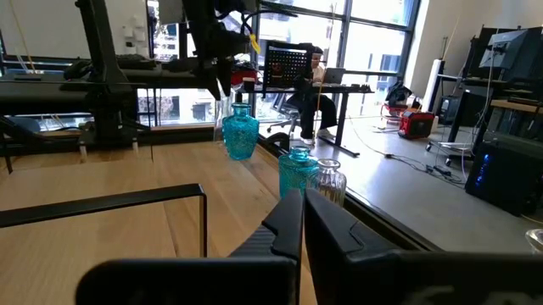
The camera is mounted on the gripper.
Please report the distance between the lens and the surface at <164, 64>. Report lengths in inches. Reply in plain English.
The surface at <164, 64> sits 45.6 inches from the camera.
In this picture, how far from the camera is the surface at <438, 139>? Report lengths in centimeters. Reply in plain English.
The camera sees the surface at <438, 139> at a depth of 434.1 centimeters.
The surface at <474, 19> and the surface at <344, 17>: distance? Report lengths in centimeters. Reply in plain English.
The distance from the surface at <474, 19> to the surface at <344, 17> is 243.8 centimeters.
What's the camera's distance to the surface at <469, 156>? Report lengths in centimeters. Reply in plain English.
The camera sees the surface at <469, 156> at a depth of 333.6 centimeters.
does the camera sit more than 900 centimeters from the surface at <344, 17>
nope
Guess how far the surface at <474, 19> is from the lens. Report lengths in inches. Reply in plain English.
The surface at <474, 19> has a depth from the camera of 193.7 inches.
